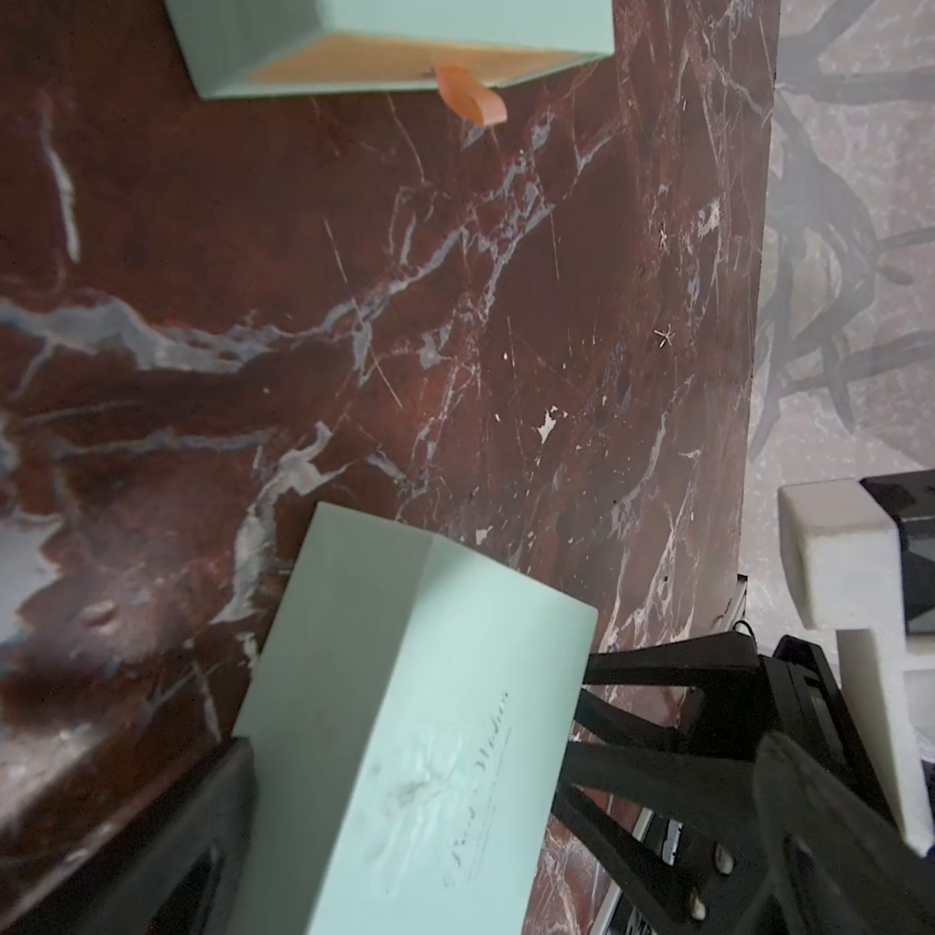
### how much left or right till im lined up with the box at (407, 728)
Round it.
left: 2 cm

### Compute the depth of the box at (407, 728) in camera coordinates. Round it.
roughly 10 cm

